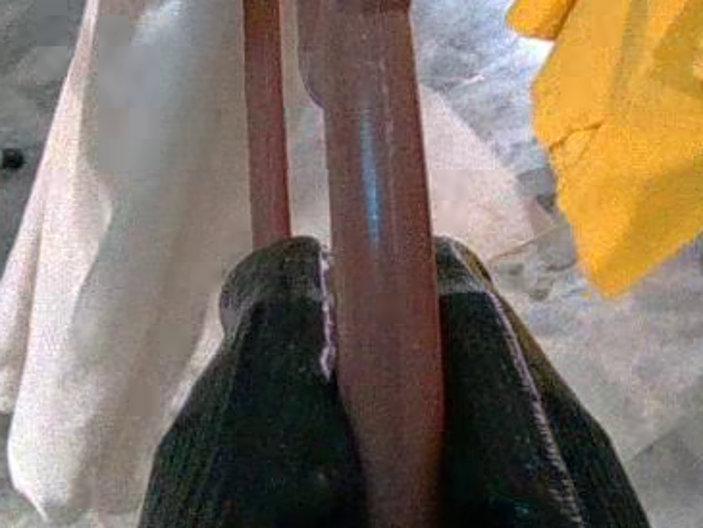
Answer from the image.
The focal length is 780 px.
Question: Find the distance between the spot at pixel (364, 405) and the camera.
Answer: 0.061 meters

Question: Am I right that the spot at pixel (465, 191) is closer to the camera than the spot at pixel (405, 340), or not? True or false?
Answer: False

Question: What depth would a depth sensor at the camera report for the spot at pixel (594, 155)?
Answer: 0.797 meters

